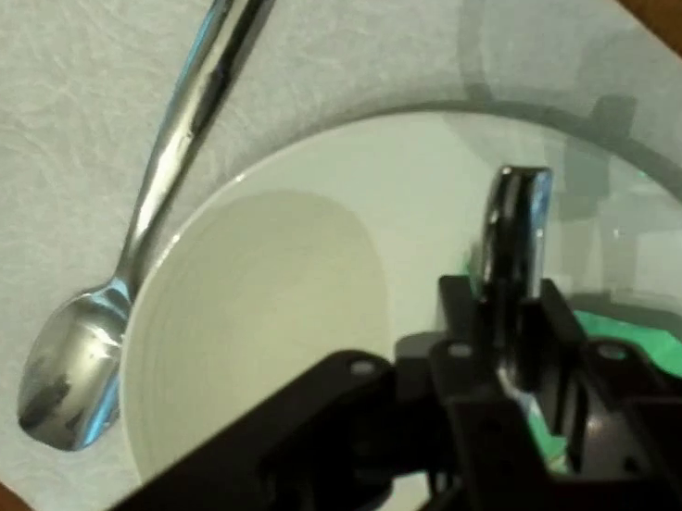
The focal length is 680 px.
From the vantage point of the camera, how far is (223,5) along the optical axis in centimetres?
21.7

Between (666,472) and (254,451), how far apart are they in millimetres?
56

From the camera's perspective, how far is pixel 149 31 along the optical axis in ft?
0.744

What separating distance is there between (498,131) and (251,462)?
0.136 meters

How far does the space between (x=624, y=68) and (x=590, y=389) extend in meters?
0.136

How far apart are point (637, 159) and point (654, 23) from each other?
4.3 centimetres

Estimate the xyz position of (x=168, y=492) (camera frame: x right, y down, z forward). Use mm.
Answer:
(-23, 31, 91)

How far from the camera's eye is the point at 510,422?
9.7 cm

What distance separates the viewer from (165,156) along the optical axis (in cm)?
23.1

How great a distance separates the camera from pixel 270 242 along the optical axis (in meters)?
0.229

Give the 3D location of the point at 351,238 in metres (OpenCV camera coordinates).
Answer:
(0.004, -0.006, 0.232)

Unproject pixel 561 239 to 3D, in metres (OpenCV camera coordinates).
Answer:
(0.073, -0.005, 0.223)

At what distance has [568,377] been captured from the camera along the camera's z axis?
12.7cm

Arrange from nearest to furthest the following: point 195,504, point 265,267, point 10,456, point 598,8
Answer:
point 195,504, point 598,8, point 265,267, point 10,456

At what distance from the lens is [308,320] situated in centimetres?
24.7

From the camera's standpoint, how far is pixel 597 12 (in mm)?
207

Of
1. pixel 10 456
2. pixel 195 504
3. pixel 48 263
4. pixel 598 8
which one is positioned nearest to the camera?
pixel 195 504

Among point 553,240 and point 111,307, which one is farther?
point 111,307

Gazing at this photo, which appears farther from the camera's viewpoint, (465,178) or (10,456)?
(10,456)

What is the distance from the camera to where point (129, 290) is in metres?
0.254

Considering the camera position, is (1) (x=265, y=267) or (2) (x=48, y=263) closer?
(1) (x=265, y=267)

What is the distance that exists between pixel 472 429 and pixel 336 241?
14.1 centimetres

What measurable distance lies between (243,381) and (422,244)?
8.6 cm
